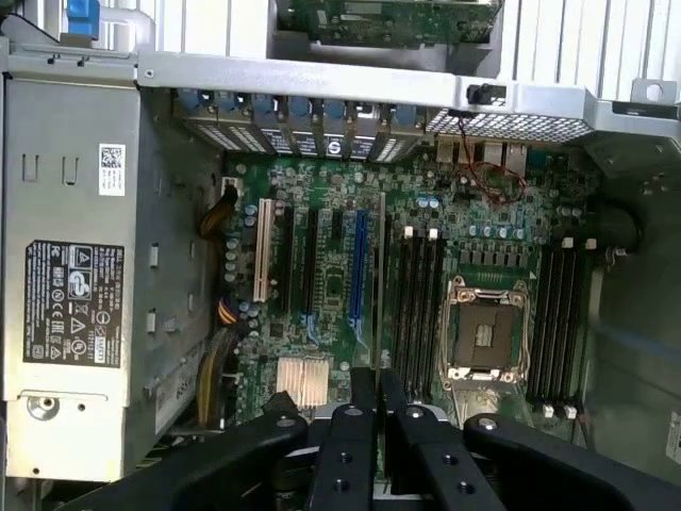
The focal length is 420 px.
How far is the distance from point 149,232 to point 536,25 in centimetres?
37.1

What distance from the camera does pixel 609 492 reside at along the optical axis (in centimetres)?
7.5

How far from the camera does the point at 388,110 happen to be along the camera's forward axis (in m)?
0.24

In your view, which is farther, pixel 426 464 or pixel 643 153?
pixel 643 153

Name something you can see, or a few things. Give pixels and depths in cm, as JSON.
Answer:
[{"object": "motherboard", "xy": [351, 257], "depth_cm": 36.5}]

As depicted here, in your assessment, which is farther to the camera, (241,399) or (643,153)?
(241,399)

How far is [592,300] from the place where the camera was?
0.37 meters

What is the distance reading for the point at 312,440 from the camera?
103 millimetres

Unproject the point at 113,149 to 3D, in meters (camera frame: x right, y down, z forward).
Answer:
(-0.115, -0.056, 0.211)

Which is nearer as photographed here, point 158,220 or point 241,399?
point 158,220

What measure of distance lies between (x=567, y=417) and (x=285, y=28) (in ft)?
1.35

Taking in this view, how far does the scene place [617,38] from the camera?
37.4 centimetres

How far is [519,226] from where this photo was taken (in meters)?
0.36

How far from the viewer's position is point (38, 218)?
0.21 metres

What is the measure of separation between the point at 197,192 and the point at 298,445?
0.25 meters

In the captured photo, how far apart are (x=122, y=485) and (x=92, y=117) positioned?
19.5cm

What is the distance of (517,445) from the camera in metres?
0.09

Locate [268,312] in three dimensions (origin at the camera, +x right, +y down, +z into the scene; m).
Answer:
(-0.062, 0.046, 0.368)
